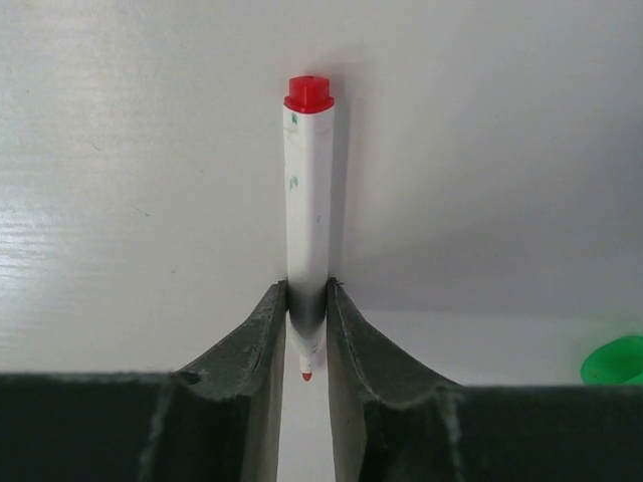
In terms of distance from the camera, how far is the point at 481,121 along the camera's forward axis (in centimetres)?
11.5

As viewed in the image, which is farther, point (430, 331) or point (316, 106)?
point (430, 331)

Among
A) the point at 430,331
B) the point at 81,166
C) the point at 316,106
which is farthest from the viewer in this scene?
the point at 430,331

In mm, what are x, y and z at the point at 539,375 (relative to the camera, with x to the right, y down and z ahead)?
(83, 52, 167)

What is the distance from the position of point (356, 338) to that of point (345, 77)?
6.5 cm

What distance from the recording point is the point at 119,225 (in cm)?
13.9

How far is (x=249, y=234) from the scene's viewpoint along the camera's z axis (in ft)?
0.45

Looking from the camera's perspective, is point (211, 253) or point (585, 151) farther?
point (211, 253)

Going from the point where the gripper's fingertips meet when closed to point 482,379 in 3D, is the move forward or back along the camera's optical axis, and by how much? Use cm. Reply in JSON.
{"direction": "forward", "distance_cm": 2.1}

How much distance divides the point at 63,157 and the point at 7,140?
17 mm

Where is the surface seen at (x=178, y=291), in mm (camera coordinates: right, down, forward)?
(-51, 18, 153)

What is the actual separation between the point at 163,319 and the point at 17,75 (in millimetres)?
91

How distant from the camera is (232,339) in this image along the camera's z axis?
0.309 feet

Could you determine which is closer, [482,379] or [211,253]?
[211,253]

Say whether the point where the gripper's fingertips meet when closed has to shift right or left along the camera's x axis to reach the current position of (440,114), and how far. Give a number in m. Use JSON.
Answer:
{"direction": "right", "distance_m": 0.037}

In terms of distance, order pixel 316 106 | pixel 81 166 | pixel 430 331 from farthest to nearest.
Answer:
1. pixel 430 331
2. pixel 81 166
3. pixel 316 106

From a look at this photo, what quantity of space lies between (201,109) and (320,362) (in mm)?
103

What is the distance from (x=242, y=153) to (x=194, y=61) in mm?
27

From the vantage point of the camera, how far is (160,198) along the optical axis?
0.436ft

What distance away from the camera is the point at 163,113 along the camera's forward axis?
4.65 inches

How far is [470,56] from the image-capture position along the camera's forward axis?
0.350 ft

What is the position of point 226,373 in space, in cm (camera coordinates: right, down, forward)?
(-1.7, 2.3, 7.5)

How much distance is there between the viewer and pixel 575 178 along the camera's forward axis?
0.12m

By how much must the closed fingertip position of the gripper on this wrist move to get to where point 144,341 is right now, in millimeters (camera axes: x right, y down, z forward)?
(-65, 23, 20)

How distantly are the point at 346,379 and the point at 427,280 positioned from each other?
71 mm

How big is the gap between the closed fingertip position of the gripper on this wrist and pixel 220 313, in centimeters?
3.4

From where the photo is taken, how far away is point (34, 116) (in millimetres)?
120
